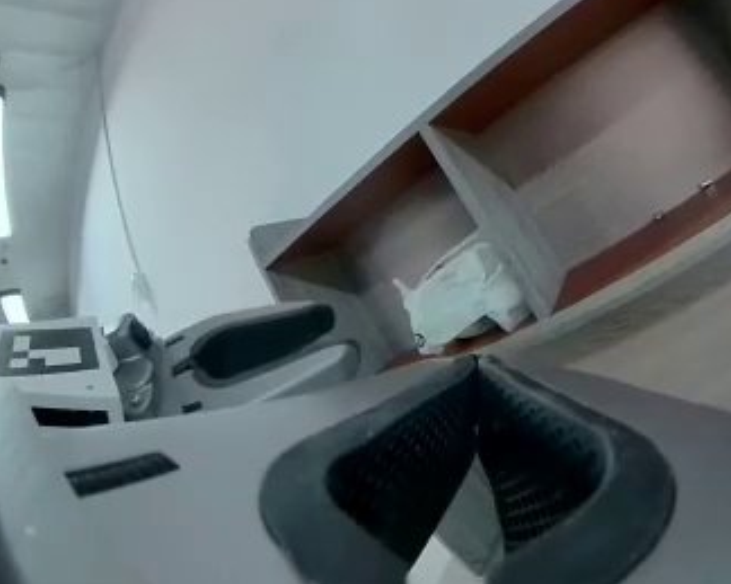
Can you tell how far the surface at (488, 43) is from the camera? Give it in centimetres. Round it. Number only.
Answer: 33
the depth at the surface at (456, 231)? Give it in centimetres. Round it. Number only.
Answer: 44
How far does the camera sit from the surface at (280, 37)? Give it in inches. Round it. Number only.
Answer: 22
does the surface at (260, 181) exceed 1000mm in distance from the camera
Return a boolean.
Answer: false
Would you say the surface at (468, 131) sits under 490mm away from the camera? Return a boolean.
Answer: true
